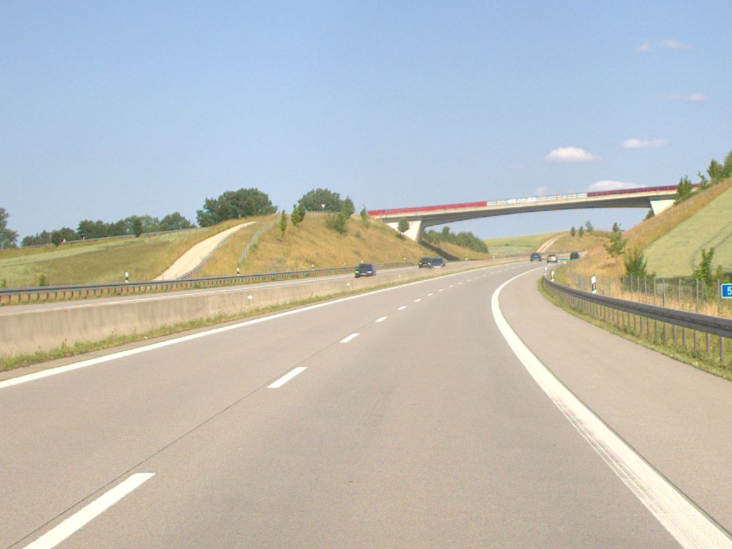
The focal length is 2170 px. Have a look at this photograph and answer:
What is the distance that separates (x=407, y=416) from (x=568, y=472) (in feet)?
19.9

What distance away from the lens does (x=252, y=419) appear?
868 inches

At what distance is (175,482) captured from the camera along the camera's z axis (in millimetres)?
15586

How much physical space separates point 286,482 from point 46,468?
2.12 m

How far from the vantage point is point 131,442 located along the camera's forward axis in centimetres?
1912

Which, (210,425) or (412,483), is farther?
(210,425)

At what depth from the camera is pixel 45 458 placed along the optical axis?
17534 mm

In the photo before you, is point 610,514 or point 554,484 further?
point 554,484

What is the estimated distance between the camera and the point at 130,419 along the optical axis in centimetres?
2203

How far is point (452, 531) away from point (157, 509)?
2143 mm

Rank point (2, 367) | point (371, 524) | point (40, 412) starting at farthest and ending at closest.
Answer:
point (2, 367)
point (40, 412)
point (371, 524)

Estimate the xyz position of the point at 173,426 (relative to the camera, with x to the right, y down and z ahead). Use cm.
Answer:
(-186, 147, 2107)

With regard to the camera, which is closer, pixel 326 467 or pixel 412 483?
pixel 412 483

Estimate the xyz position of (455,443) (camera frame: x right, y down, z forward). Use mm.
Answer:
(791, 1484, 19144)

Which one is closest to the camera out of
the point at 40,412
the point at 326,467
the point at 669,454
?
the point at 326,467

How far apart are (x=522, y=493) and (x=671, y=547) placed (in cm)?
292

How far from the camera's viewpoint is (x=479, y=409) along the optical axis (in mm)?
23723

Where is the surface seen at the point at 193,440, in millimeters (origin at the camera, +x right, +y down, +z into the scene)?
(-1517, 1454, 19144)

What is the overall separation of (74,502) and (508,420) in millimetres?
8542

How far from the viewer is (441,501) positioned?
14407 mm

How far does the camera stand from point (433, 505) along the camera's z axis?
554 inches

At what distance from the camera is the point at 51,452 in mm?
18096

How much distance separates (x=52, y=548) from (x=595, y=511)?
148 inches
